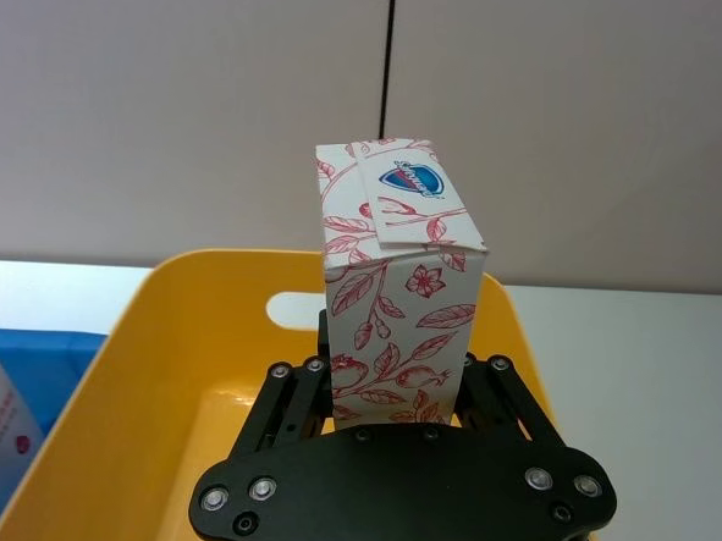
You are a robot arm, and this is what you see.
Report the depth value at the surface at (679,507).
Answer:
11.0 inches
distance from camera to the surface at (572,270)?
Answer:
18.3 inches
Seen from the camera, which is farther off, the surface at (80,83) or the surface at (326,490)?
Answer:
The surface at (80,83)
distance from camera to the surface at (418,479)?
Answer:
4.1 inches
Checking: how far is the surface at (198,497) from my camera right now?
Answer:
4.1 inches
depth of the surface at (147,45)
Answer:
13.2 inches
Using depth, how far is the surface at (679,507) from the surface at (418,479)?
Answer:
10.5 inches
